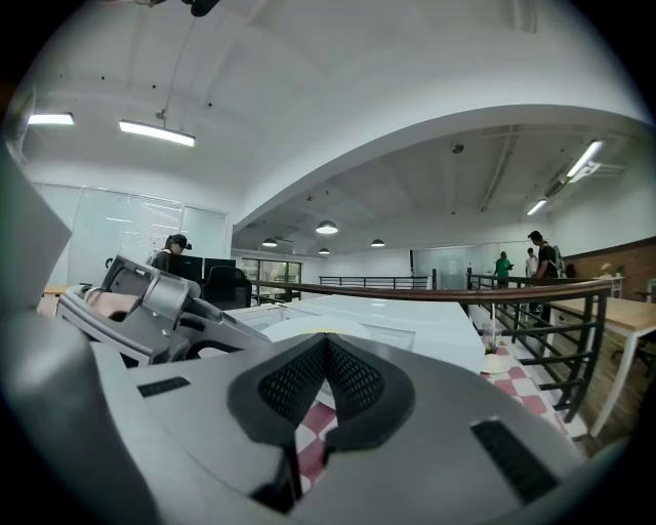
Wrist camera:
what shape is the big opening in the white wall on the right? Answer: a wide curved arch
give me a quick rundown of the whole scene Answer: It's a bright white indoor space with ceiling lights, seen past grey gripper parts in the foreground. A person in a dark cap is near some monitors on the left, and a few people stand on the right beyond a dark railing. There's a pale wood-topped table at the far right and some pink and white checkered surface below.
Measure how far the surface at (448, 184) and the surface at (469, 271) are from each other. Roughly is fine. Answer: A string stretched from the surface at (448, 184) to the surface at (469, 271) would measure 3.0 m.
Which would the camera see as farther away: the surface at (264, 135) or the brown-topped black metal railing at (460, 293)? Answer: Of the surface at (264, 135) and the brown-topped black metal railing at (460, 293), the more remote from the camera is the surface at (264, 135).
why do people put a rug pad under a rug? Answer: It keeps the rug from slipping and adds a bit of cushioning.
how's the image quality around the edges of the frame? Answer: The corners go black and the view is strongly warped, like a fisheye lens.
